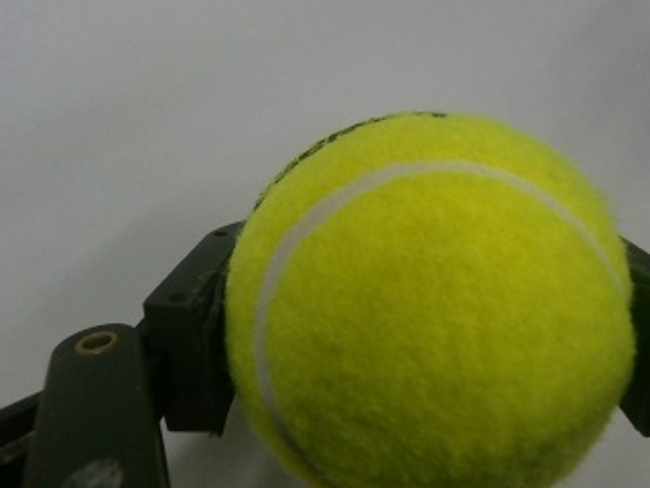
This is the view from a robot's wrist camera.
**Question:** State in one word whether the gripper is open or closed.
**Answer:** Open

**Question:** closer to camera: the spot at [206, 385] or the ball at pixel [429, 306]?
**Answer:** the ball at pixel [429, 306]

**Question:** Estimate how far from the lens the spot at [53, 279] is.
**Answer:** roughly 4.8 inches

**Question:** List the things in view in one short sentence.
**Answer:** A yellow tennis ball and dark gripper fingers are in view against a plain pale grey background.

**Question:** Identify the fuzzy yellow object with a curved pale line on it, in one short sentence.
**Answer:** It is a tennis ball.

